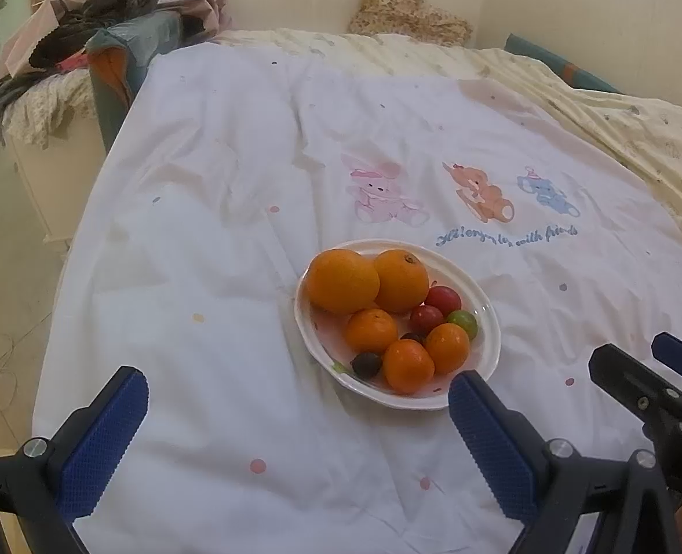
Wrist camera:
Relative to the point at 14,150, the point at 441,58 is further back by 50.8 centimetres.
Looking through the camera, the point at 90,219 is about 33.0 centimetres away.
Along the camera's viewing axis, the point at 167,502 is 17.3 centimetres out.
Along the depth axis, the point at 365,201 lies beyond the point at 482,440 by 36.4 centimetres.
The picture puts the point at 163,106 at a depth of 42.1 centimetres.
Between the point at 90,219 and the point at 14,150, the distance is 56.9 centimetres.
